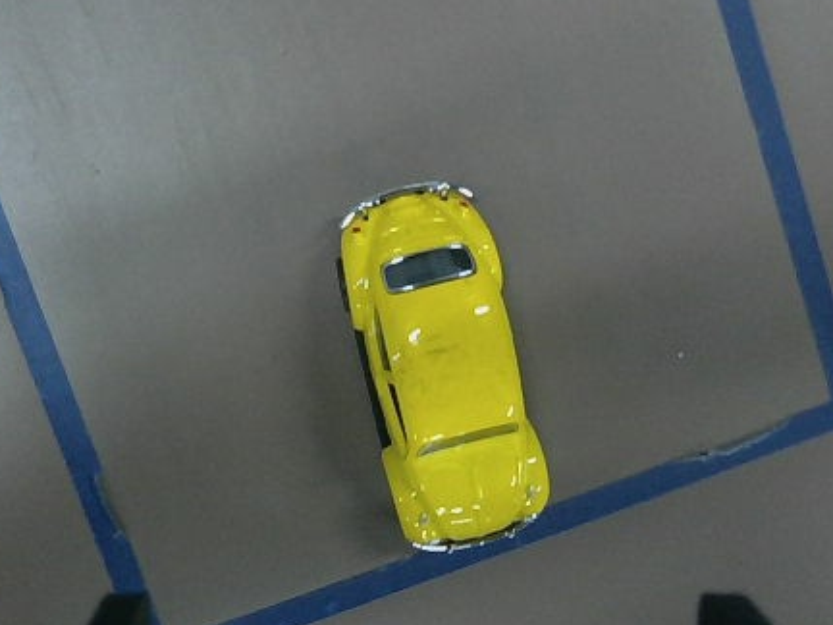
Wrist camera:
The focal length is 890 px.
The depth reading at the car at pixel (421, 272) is 25.0 cm.
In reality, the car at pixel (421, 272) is 4.4 cm wide.
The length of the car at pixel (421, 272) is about 11.0 cm.
